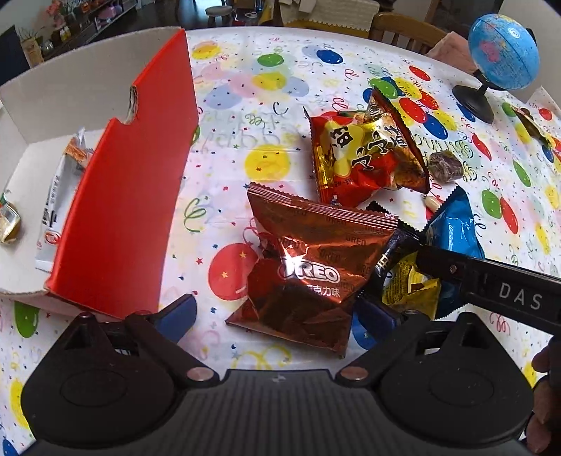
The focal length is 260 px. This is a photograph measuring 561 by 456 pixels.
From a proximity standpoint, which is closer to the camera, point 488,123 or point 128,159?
point 128,159

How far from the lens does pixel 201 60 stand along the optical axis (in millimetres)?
307

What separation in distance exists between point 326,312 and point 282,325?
25mm

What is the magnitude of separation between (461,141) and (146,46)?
383 mm

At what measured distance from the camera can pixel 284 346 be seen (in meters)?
0.16

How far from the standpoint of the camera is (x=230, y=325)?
6.35 inches

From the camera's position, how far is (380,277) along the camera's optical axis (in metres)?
0.16

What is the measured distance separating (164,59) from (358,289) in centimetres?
18.7

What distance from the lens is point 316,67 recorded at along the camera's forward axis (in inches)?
12.26

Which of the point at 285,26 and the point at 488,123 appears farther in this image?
the point at 285,26

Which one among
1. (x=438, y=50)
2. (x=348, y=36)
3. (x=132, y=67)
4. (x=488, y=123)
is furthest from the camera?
(x=438, y=50)

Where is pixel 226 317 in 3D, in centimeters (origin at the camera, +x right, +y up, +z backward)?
(-3.4, -5.6, -16.7)

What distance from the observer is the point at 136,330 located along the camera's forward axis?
7.8 cm

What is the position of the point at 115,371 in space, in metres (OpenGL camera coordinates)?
(-0.043, -0.036, -0.053)

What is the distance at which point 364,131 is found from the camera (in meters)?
0.17

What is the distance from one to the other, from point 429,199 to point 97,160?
25.3 centimetres

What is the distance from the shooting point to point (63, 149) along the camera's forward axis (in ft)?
0.73

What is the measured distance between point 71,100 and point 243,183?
225 millimetres

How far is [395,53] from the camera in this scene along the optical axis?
382 millimetres

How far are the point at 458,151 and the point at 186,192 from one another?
1.057ft

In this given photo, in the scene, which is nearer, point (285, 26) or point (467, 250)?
point (467, 250)

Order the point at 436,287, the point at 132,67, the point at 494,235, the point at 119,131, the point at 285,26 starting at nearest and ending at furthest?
the point at 119,131 < the point at 436,287 < the point at 132,67 < the point at 494,235 < the point at 285,26

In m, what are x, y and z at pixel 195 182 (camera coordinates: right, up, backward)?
(-0.070, 0.044, -0.212)
